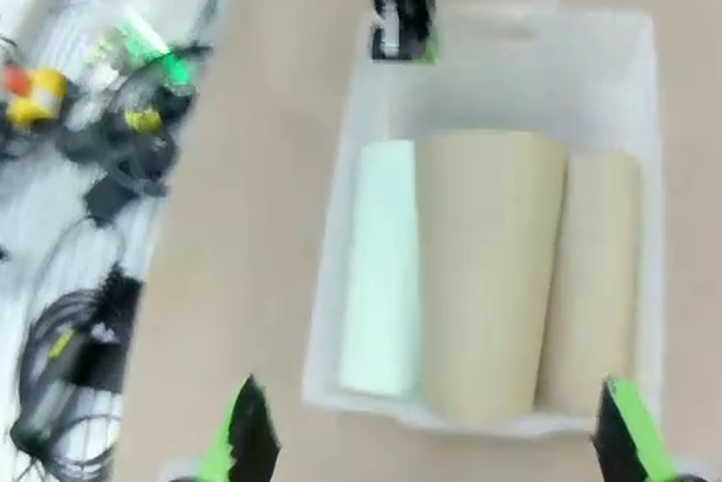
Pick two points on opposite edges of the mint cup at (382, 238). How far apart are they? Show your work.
Actual size ≈ 15.6 cm
Endpoints: (378, 396), (386, 143)
Apparent size = sqrt((386 - 378)^2 + (396 - 143)^2) = 253 px
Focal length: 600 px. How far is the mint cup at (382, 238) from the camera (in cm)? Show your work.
Distance from the camera = focal length * actual size / apparent size = 600 * 15.6 / 253 = 37.0 cm
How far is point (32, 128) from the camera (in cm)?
74.9
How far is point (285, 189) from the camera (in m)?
0.494
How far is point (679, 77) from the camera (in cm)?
47.5
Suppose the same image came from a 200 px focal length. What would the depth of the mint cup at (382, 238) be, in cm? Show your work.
Distance from the camera = focal length * actual size / apparent size = 200 * 15.6 / 253 = 12.3 cm
